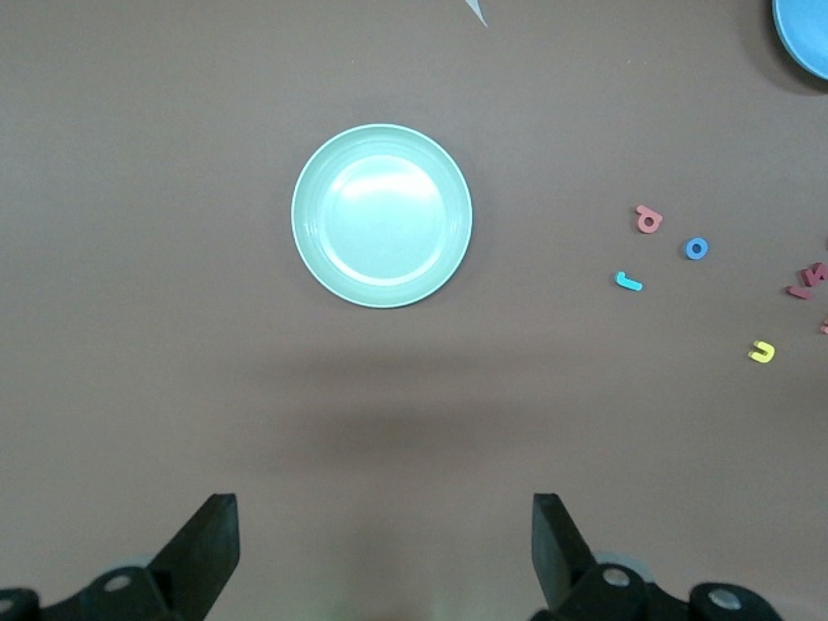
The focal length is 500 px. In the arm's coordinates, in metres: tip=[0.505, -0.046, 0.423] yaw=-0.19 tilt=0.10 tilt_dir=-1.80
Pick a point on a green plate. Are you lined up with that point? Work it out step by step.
Green plate: at (383, 216)
Going straight down, the gripper lands at: (410, 302)
Error right in the image ≈ -0.029 m
Error up in the image ≈ 0.095 m
Image right, in the arm's axes = (cos(yaw), sin(yaw)) = (cos(-0.19), sin(-0.19)) = (0.982, -0.189)
Image up, in the arm's axes = (-sin(yaw), cos(yaw)) = (0.189, 0.982)
Move = error right · image right + error up · image up = -0.029 · (0.982, -0.189) + 0.095 · (0.189, 0.982) = (-0.011, 0.099) m
New position = tip + move = (0.505, -0.046) + (-0.011, 0.099) = (0.494, 0.053) m
Distance to move = √((-0.011)² + 0.099²) = 0.100 m
Lined up (within 0.02 m)? 0.100 ≥ 0.02, so no
